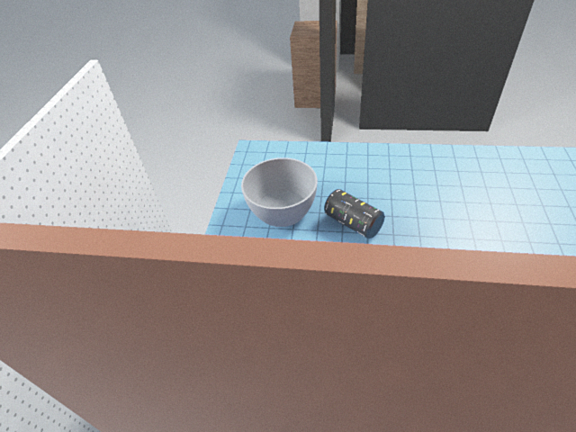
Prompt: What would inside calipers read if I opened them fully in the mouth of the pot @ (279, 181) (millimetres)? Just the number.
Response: 163

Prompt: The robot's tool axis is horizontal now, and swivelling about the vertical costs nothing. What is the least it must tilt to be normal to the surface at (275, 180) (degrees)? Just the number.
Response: 22

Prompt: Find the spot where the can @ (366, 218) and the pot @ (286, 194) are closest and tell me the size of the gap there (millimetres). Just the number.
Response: 26

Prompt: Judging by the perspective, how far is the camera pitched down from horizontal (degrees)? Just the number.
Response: 46

